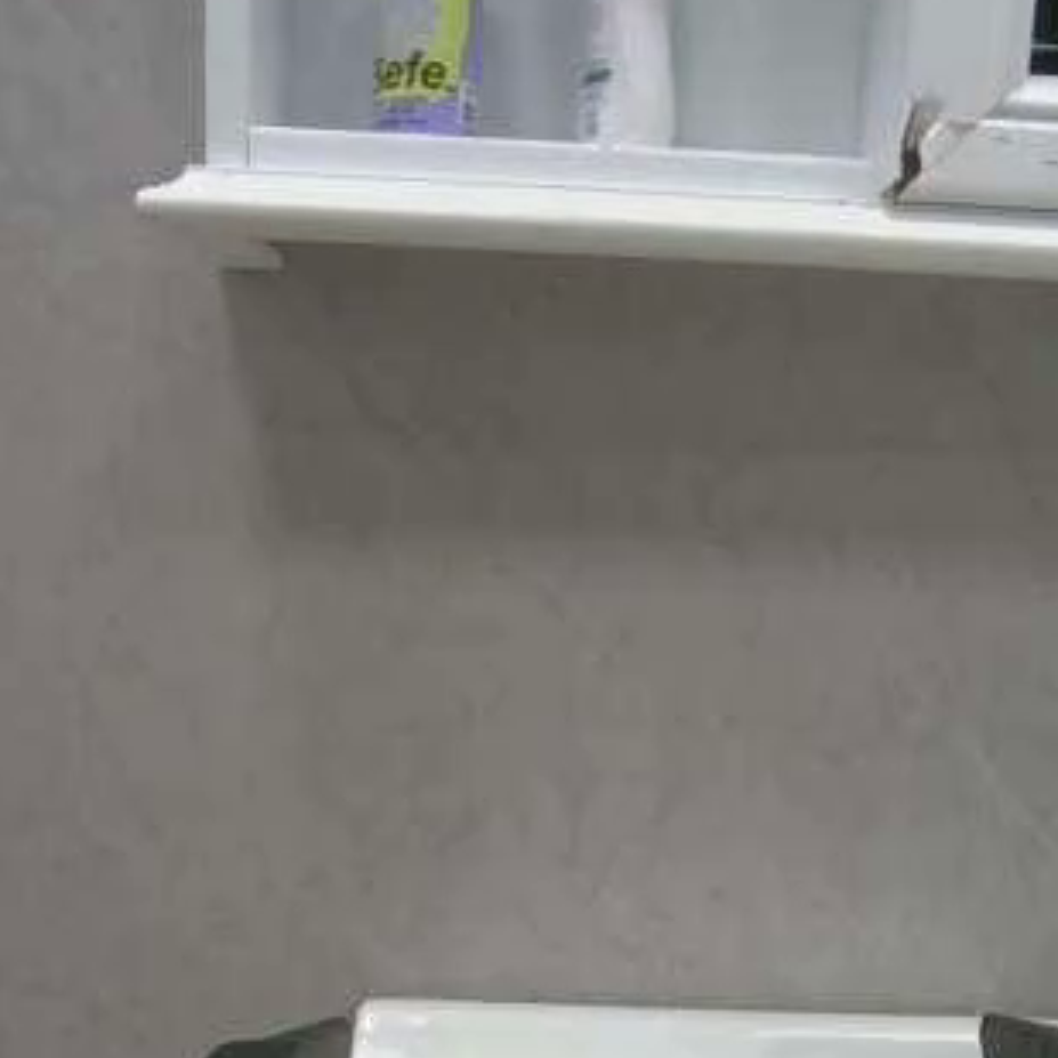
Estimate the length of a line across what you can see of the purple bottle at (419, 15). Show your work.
Physical size: about 4.1 cm
Opposite edges: (381, 15), (481, 15)
Size in pixels = 481 - 381 = 100 px
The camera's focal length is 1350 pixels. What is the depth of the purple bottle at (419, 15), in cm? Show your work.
Depth = focal length * physical size / size in pixels = 1350 * 4.1 / 100 = 55.3 cm
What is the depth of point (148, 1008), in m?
0.710
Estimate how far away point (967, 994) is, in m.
0.718
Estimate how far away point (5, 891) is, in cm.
69.6
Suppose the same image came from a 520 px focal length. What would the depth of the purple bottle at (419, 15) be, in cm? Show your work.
Depth = focal length * physical size / size in pixels = 520 * 4.1 / 100 = 21.3 cm
